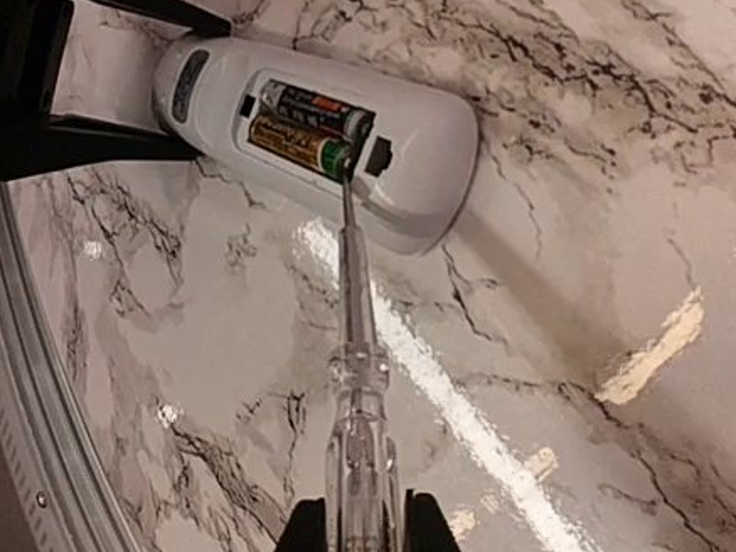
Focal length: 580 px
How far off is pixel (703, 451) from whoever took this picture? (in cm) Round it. 11 cm
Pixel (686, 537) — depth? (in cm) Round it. 11 cm
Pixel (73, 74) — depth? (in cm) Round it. 31 cm
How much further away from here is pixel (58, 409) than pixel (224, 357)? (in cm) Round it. 8 cm
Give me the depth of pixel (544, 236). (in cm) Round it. 14 cm
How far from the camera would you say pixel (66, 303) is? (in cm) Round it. 29 cm
